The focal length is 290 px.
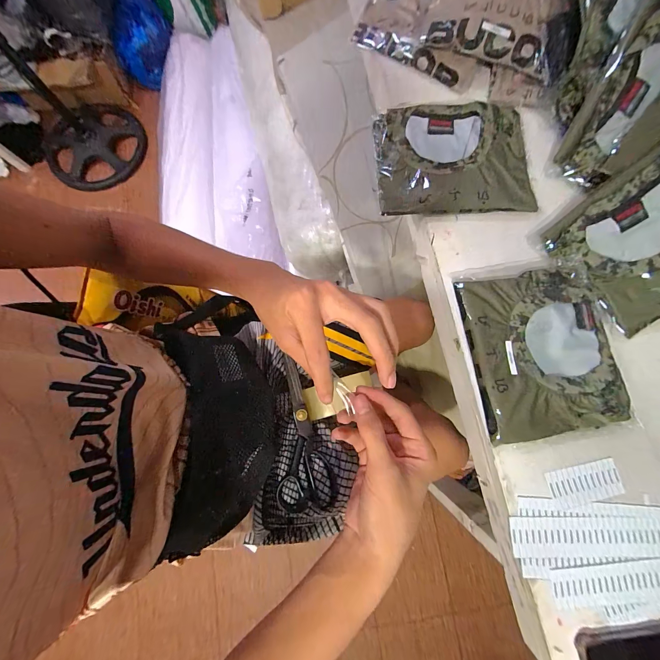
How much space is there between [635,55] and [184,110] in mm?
1675

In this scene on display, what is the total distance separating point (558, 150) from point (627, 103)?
8.2cm

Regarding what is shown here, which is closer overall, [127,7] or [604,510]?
[604,510]

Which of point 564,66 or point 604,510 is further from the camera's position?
point 564,66

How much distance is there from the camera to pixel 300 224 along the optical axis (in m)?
0.960

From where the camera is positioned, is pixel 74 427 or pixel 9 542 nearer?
pixel 9 542

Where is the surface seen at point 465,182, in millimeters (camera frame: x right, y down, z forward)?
(200, -217, 430)

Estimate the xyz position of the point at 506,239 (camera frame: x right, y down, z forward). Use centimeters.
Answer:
(26.6, -13.5, 43.8)

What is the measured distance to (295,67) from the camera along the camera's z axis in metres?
0.883

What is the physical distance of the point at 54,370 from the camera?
0.703ft

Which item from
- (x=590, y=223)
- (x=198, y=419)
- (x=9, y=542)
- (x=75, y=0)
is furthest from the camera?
(x=75, y=0)

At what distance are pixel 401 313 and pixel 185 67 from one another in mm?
1724

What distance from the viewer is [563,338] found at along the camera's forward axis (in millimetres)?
385

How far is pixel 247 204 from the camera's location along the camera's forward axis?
1203mm

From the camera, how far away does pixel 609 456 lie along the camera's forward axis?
37.9 cm

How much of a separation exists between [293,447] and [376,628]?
1.251 meters

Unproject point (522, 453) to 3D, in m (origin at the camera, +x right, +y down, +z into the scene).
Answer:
(0.248, 0.159, 0.376)

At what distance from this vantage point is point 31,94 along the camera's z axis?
130.8cm

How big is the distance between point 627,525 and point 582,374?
0.193 meters

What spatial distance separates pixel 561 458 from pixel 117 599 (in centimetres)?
157.0

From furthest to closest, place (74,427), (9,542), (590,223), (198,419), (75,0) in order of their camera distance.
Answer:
(75,0) > (590,223) > (198,419) > (74,427) > (9,542)

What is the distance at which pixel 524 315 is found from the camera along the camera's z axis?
392 mm

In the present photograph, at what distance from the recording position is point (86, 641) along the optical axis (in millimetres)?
999
